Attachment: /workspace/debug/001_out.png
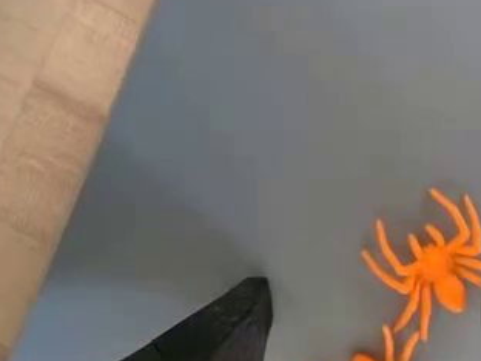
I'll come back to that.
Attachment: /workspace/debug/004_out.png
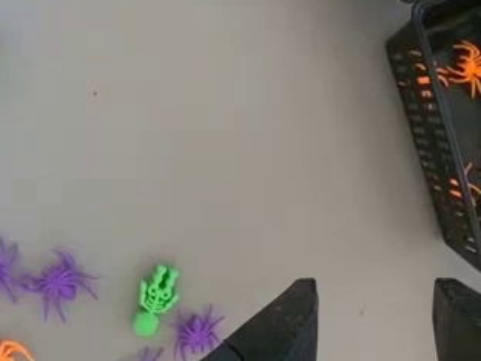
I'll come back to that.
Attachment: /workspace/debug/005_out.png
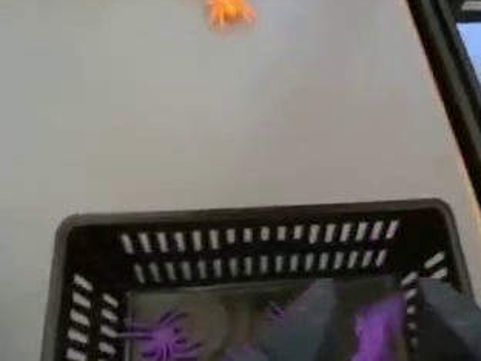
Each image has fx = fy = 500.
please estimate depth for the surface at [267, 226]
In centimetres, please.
21.0 centimetres
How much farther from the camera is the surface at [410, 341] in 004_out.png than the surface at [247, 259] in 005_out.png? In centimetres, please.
7.6 centimetres
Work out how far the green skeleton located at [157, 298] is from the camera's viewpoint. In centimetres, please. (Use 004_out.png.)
25.5 centimetres
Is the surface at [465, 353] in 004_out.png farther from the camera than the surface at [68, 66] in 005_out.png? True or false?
false
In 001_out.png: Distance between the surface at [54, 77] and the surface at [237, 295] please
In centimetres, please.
4.9 centimetres
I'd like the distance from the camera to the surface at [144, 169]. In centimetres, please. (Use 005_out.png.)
28.4 centimetres
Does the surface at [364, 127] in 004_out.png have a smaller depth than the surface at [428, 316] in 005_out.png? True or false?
false
